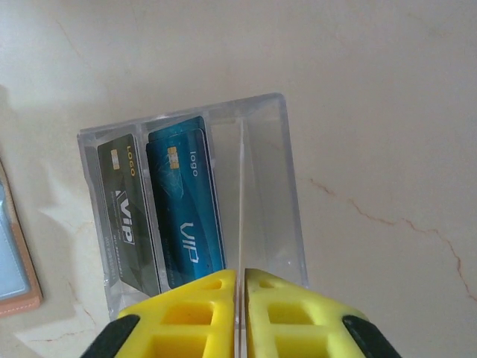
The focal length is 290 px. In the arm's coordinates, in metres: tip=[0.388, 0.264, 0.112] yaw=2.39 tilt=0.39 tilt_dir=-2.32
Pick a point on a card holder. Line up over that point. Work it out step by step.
Card holder: at (20, 294)
Where the gripper would land: (240, 223)
Error right in the image ~ -0.143 m
Error up in the image ~ -0.049 m
Image right, in the arm's axes = (cos(yaw), sin(yaw)) = (cos(2.39), sin(2.39)) = (-0.731, 0.683)
Image up, in the arm's axes = (-sin(yaw), cos(yaw)) = (-0.683, -0.731)
Move = error right * image right + error up * image up = -0.143 * (-0.731, 0.683) + (-0.049) * (-0.683, -0.731) = (0.138, -0.062) m
Target = tip + move = (0.388, 0.264) + (0.138, -0.062) = (0.526, 0.202) m
Length of the move = sqrt(0.138**2 + (-0.062)**2) = 0.151 m
Lined up before the move (within 0.02 m)? 0.151 >= 0.02, so no
